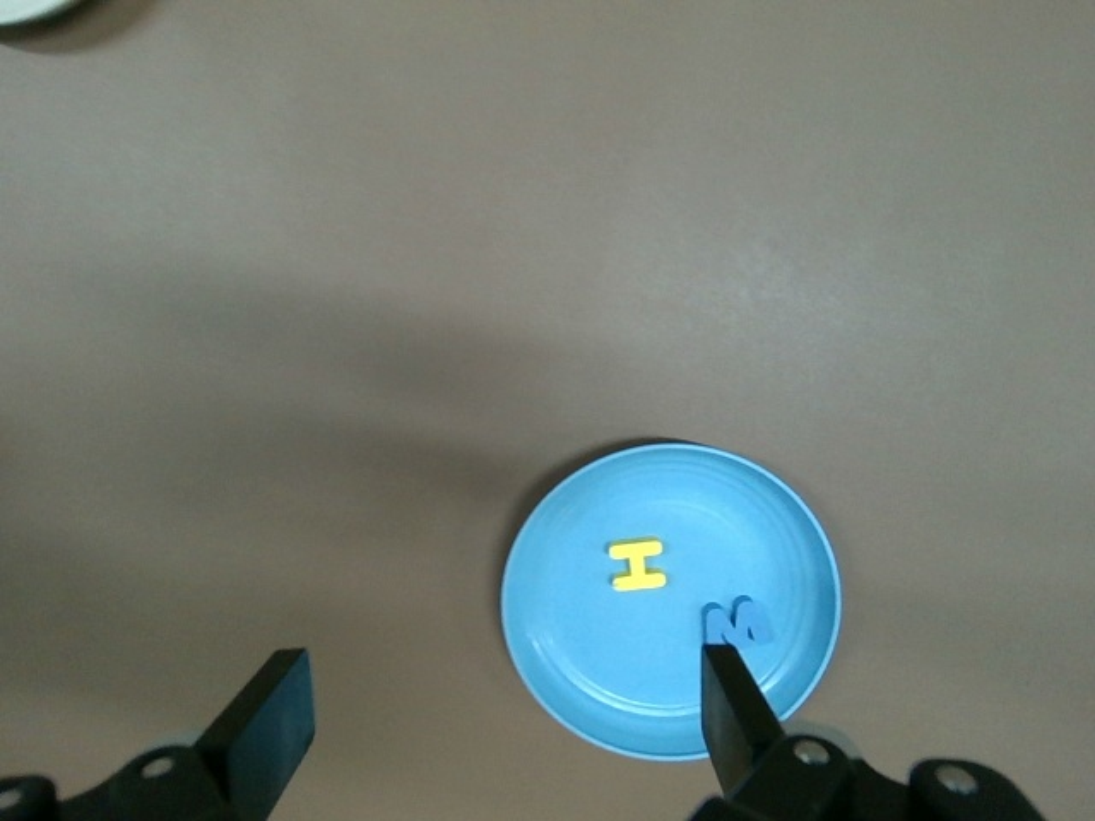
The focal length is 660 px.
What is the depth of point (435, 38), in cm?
37.4
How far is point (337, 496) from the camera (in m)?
0.414
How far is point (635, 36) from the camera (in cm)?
36.8
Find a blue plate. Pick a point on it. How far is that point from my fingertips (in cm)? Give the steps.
Where the fingertips would meet: at (507, 654), depth ≈ 16.4 cm
Blue plate: at (668, 548), depth ≈ 40.1 cm
Forward = object depth - fingertip depth = 40.1 - 16.4 = 23.7 cm
Right of the fingertips ≈ 8.1 cm
Down from the fingertips ≈ 2.2 cm
Distance = √(forward² + right² + down²) = √(23.7² + 8.1² + 2.2²) = 25.1 cm
